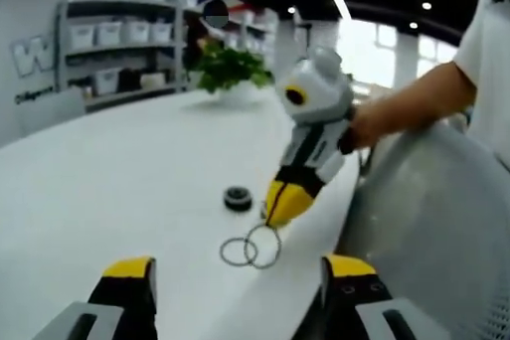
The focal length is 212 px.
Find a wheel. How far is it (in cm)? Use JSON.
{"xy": [237, 198], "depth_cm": 30.5}
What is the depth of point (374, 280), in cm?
7.1
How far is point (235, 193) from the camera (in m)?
0.313
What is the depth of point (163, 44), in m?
2.139
